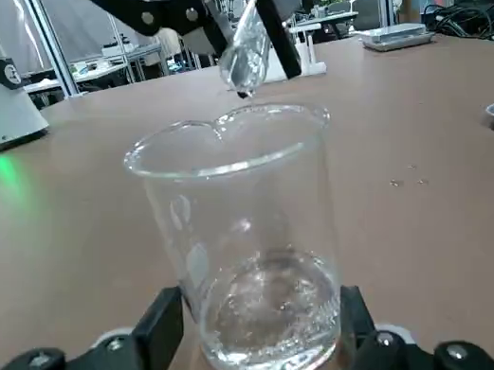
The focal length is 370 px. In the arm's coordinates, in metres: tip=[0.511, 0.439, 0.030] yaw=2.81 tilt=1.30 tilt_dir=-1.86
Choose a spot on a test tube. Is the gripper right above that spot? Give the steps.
Test tube: at (245, 58)
Spot straight below the gripper: (276, 343)
Error right in the image ≈ -0.002 m
Error up in the image ≈ 0.128 m
Image right, in the arm's axes = (cos(yaw), sin(yaw)) = (cos(2.81), sin(2.81)) = (-0.946, 0.326)
Image up, in the arm's axes = (-sin(yaw), cos(yaw)) = (-0.326, -0.946)
Move = error right × image right + error up × image up = -0.002 × (-0.946, 0.326) + 0.128 × (-0.326, -0.946) = (-0.040, -0.122) m
Goal = tip + move = (0.511, 0.439) + (-0.040, -0.122) = (0.471, 0.317) m
Distance to move = √((-0.040)² + (-0.122)²) = 0.128 m
Lined up (within 0.02 m)? 0.128 ≥ 0.02, so no
